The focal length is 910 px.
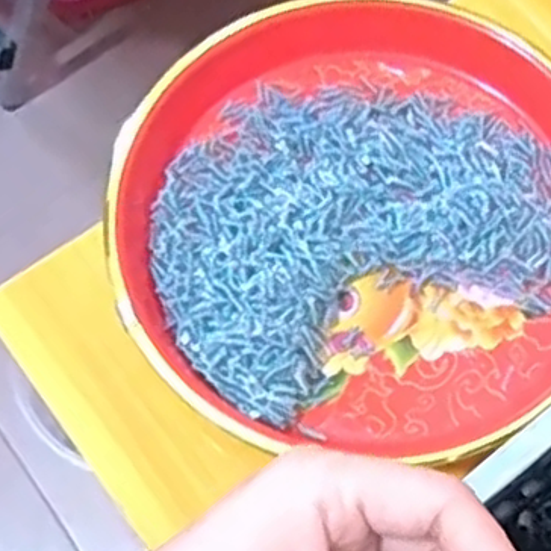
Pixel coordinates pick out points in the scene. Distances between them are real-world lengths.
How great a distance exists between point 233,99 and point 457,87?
0.109 meters

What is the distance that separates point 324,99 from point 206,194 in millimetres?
78

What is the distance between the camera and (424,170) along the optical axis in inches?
16.61

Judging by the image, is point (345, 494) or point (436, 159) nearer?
point (345, 494)

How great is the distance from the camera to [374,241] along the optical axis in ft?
1.334

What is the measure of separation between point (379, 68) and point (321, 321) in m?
0.140

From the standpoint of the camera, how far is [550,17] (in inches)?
19.74

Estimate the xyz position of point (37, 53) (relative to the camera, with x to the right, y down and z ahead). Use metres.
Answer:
(-0.265, -0.246, 1.070)

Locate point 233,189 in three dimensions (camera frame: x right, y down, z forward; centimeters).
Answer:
(-1.8, -3.8, 41.6)

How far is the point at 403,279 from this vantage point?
407 mm

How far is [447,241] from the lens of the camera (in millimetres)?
404

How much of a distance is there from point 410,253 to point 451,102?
0.288 ft

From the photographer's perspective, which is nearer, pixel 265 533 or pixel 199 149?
pixel 265 533

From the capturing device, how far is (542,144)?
1.418ft

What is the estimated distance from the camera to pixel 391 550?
23.7cm

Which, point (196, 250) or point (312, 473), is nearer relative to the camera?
point (312, 473)

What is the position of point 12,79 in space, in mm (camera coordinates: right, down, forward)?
(-289, -215, 1058)

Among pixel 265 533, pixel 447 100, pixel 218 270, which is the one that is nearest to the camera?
pixel 265 533

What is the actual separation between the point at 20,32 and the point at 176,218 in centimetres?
66.8

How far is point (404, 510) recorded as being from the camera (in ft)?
0.722

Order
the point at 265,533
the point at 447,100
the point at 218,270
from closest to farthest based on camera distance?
the point at 265,533 → the point at 218,270 → the point at 447,100

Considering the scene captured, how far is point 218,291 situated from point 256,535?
0.186 m

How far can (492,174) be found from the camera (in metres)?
0.421
